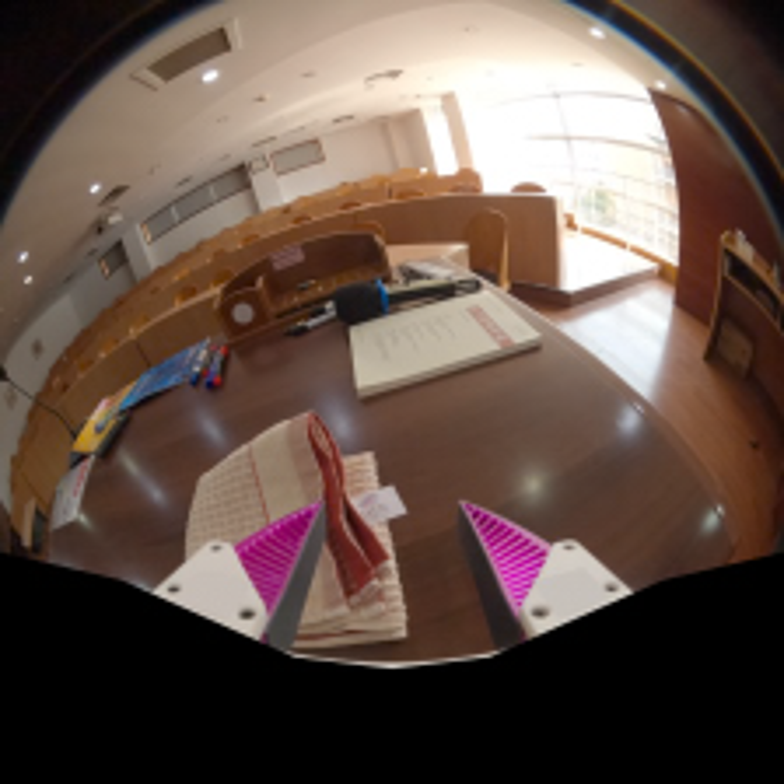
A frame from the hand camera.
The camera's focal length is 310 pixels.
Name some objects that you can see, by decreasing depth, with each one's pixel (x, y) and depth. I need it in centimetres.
wooden chair: [222, 278]; 262.5 cm
wooden chair: [488, 232]; 173.1 cm
blue booklet: [176, 369]; 61.9 cm
black microphone: [358, 302]; 51.3 cm
white paperback book: [428, 341]; 42.5 cm
beige checkered towel: [355, 593]; 17.2 cm

